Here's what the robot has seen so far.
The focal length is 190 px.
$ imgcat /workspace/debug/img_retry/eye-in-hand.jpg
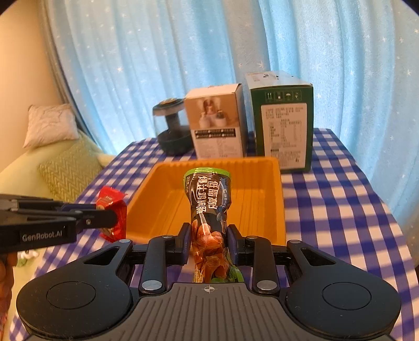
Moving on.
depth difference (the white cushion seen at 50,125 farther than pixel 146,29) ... 34.7 cm
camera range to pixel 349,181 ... 36.3 cm
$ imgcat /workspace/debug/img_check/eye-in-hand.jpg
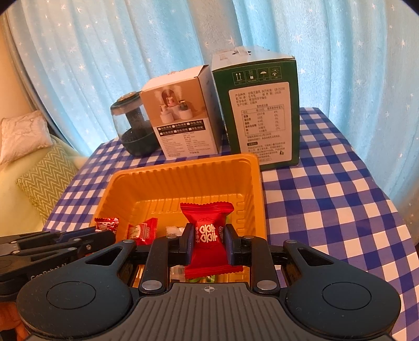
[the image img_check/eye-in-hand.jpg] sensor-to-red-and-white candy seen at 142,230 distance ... 28.9 cm
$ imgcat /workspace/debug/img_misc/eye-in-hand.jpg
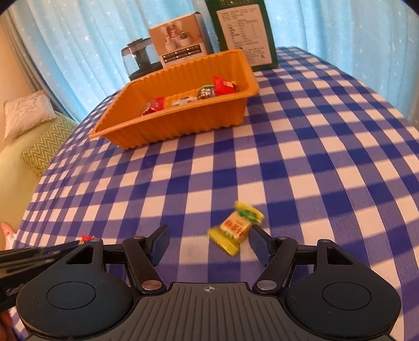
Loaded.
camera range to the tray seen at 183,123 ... 27.2 cm
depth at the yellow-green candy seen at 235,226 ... 16.6 cm
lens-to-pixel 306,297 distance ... 4.7 cm
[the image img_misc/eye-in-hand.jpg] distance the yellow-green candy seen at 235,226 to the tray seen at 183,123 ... 17.4 cm
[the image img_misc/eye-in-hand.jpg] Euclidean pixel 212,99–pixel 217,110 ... 2.4 cm
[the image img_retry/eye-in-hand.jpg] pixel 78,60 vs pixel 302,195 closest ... pixel 302,195
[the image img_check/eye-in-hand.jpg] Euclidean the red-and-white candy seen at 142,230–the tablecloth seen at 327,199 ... 30.5 cm
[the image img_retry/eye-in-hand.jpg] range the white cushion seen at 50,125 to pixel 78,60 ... 49.2 cm
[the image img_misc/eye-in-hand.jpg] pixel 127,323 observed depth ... 3.8 cm
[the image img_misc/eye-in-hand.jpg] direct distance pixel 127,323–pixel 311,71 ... 48.4 cm
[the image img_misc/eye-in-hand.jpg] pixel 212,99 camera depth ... 22.7 cm
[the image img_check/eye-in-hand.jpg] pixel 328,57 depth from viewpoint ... 38.8 cm
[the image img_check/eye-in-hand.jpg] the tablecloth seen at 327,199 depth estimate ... 28.3 cm
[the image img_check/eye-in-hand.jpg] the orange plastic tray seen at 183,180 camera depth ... 33.8 cm
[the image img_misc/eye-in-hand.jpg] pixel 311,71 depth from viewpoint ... 34.2 cm
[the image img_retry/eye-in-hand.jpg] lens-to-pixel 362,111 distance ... 51.4 cm
